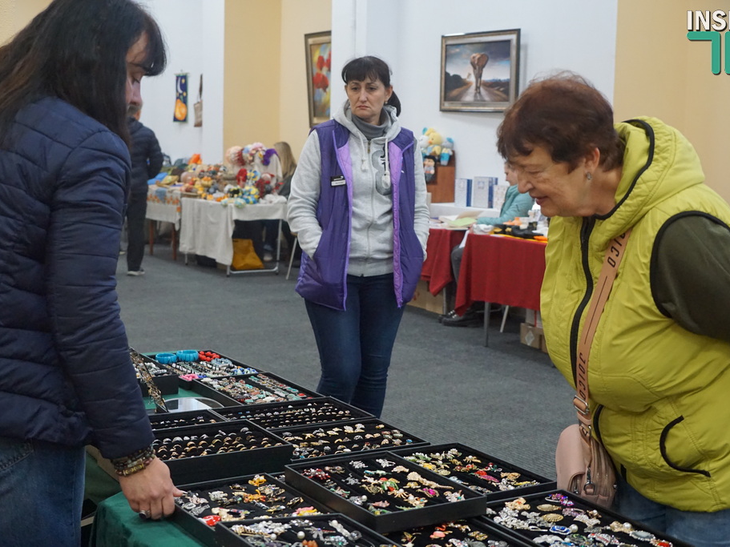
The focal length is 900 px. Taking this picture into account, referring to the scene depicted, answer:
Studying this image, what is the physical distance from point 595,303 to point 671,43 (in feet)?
18.8

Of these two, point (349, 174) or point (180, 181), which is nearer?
point (349, 174)

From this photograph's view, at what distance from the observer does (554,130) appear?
155 centimetres

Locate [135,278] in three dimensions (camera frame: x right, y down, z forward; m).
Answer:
(-2.24, 0.05, 8.78)

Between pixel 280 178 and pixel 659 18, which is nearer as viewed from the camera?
pixel 659 18

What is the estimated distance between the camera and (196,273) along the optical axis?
30.4 feet

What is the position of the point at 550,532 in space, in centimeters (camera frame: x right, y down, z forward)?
(33, 47, 163)

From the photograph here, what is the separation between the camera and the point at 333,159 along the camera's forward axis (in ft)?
9.87

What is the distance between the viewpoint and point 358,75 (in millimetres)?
3029

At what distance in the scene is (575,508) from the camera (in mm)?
1734

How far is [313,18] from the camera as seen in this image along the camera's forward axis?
10.9 metres

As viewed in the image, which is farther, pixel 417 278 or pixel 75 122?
pixel 417 278

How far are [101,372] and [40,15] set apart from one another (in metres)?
0.58

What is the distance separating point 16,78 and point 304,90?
1009 cm

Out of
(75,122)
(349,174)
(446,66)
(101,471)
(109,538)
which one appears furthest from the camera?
(446,66)

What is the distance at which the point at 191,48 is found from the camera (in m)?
13.1

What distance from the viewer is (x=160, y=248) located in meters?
11.3

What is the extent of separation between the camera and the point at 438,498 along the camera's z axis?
1725mm

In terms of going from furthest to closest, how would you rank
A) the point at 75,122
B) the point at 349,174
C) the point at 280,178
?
the point at 280,178, the point at 349,174, the point at 75,122

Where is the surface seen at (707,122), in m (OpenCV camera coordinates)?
(2.56, -1.13, 6.74)

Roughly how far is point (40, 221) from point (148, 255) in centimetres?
937

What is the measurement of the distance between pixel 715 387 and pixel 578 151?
0.49 m

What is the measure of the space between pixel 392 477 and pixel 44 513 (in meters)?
0.68
